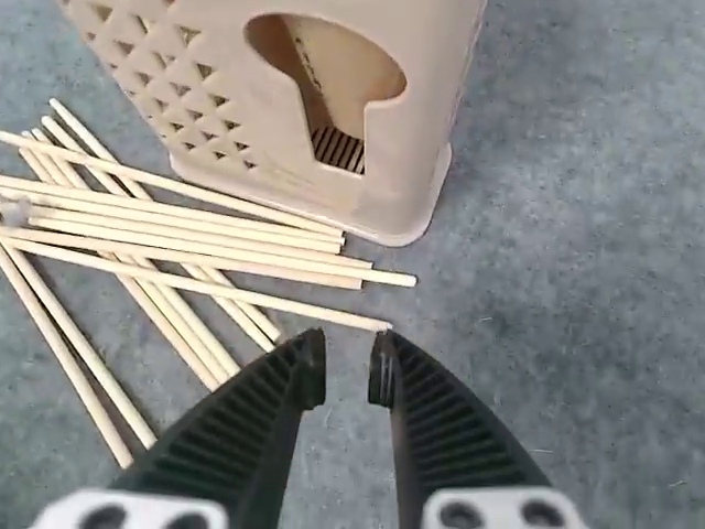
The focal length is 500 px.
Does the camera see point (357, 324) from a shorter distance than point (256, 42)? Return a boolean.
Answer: False
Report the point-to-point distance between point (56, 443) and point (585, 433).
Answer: Roughly 9.4 in.
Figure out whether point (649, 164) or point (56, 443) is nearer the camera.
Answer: Point (56, 443).
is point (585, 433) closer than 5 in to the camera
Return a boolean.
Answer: False
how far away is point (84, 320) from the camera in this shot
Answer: Roughly 9.7 in.
